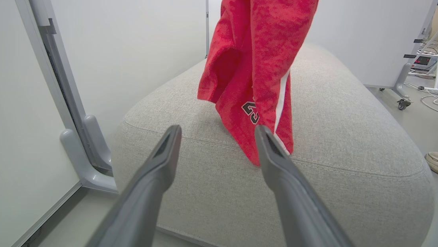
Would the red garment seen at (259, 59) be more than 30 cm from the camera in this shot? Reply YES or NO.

NO

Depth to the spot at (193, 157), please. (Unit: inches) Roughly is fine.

approx. 12 in

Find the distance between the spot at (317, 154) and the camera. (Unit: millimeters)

approx. 265 mm

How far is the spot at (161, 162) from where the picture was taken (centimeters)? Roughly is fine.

approx. 8 cm

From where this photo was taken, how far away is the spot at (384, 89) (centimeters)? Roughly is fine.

approx. 131 cm

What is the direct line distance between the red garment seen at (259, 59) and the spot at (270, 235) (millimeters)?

approx. 275 mm

